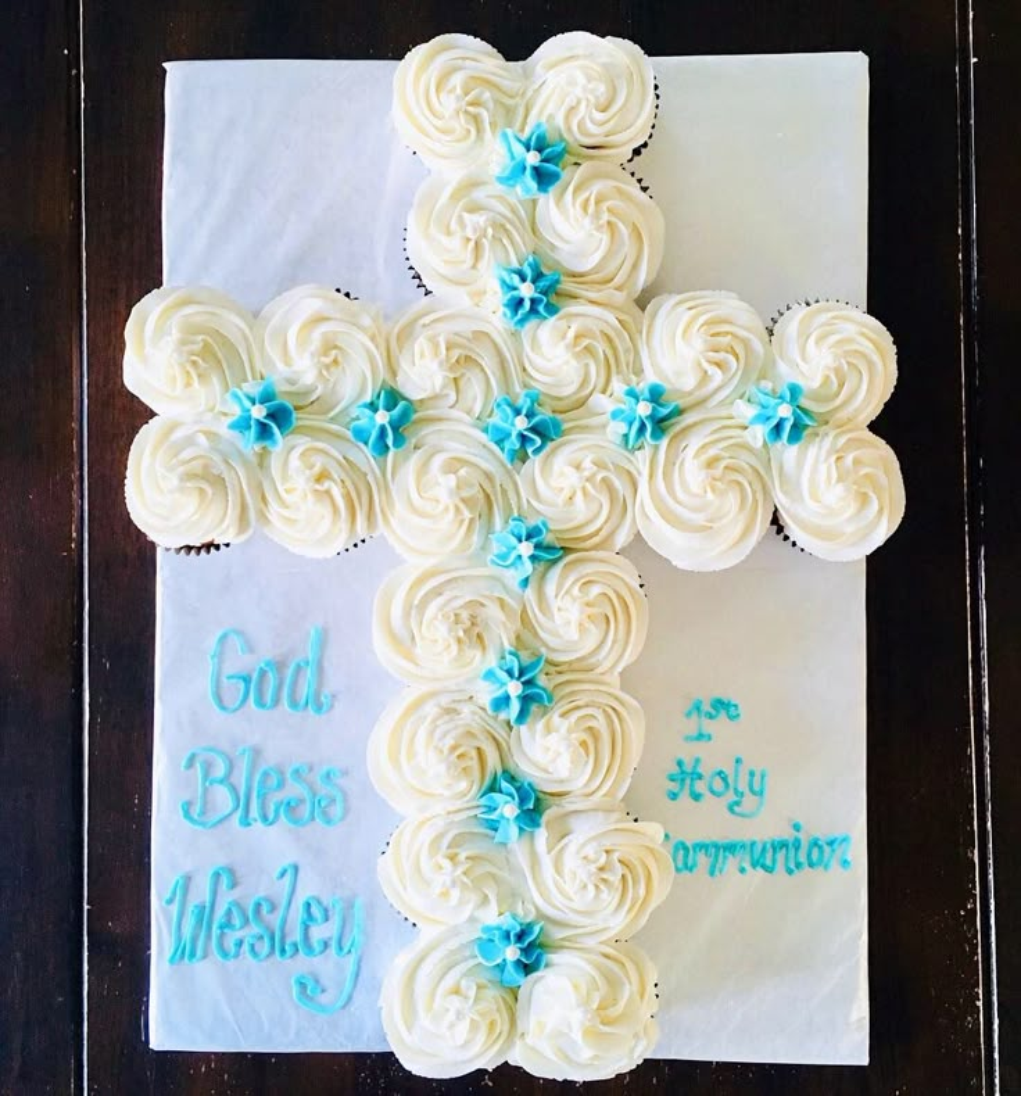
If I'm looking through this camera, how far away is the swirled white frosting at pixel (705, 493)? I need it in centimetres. roughly 84.6 centimetres
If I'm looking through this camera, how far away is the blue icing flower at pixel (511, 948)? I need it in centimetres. roughly 82.8 centimetres
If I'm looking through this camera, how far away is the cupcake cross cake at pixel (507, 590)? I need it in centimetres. roughly 85.0 centimetres
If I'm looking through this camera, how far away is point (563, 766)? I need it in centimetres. roughly 83.6 centimetres
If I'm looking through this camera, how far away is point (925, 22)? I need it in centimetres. roughly 92.9 centimetres
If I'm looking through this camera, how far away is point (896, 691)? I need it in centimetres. roughly 91.1 centimetres
